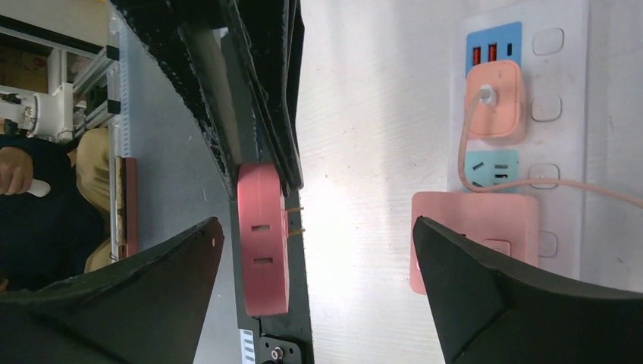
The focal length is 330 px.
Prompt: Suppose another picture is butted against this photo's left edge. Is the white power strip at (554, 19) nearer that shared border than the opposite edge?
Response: no

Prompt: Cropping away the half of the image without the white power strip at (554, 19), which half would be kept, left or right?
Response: right

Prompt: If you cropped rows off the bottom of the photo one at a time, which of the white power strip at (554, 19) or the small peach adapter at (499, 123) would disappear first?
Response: the small peach adapter

